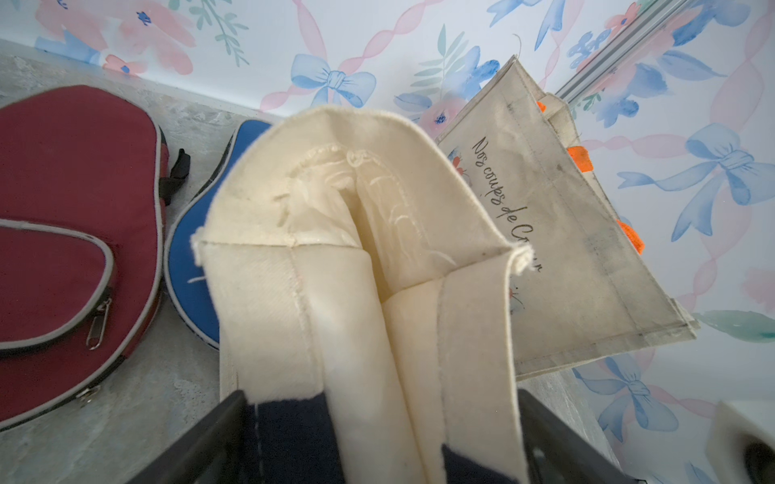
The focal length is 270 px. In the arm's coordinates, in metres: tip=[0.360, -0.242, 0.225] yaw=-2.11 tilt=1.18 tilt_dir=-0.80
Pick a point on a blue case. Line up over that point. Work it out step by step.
Blue case: pixel (184, 276)
Where the gripper would land: (382, 400)
Gap right in the image: about -0.096 m
Gap up in the image: about 0.106 m
Image right, in the arm's axes = (cos(yaw), sin(yaw)) = (cos(-2.11), sin(-2.11)) = (-0.513, -0.858)
Image up, in the arm's axes = (-sin(yaw), cos(yaw)) = (0.858, -0.513)
Move = gap right * image right + gap up * image up = -0.096 * (-0.513, -0.858) + 0.106 * (0.858, -0.513) = (0.140, 0.028) m
Target = tip + move = (0.360, -0.242) + (0.140, 0.028) = (0.500, -0.214) m
Length of the move = sqrt(0.140^2 + 0.028^2) = 0.143 m
Lined up to begin with (within 0.02 m)? 0.143 >= 0.02, so no
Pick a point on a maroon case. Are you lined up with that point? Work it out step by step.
Maroon case: pixel (84, 153)
Where the gripper would land: (382, 400)
Gap right in the image: about -0.199 m
Gap up in the image: about 0.185 m
Image right, in the arm's axes = (cos(yaw), sin(yaw)) = (cos(-2.11), sin(-2.11)) = (-0.513, -0.858)
Image up, in the arm's axes = (-sin(yaw), cos(yaw)) = (0.858, -0.513)
Move = gap right * image right + gap up * image up = -0.199 * (-0.513, -0.858) + 0.185 * (0.858, -0.513) = (0.261, 0.076) m
Target = tip + move = (0.360, -0.242) + (0.261, 0.076) = (0.621, -0.166) m
Length of the move = sqrt(0.261^2 + 0.076^2) = 0.272 m
Lined up (within 0.02 m)? 0.272 >= 0.02, so no
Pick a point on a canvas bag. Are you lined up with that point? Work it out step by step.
Canvas bag: pixel (593, 309)
Where the gripper would land: (382, 400)
Gap right in the image: about 0.225 m
Gap up in the image: about 0.085 m
Image right, in the arm's axes = (cos(yaw), sin(yaw)) = (cos(-2.11), sin(-2.11)) = (-0.513, -0.858)
Image up, in the arm's axes = (-sin(yaw), cos(yaw)) = (0.858, -0.513)
Move = gap right * image right + gap up * image up = 0.225 * (-0.513, -0.858) + 0.085 * (0.858, -0.513) = (-0.042, -0.237) m
Target = tip + move = (0.360, -0.242) + (-0.042, -0.237) = (0.318, -0.479) m
Length of the move = sqrt((-0.042)^2 + (-0.237)^2) = 0.241 m
Lined up (within 0.02 m)? 0.241 >= 0.02, so no
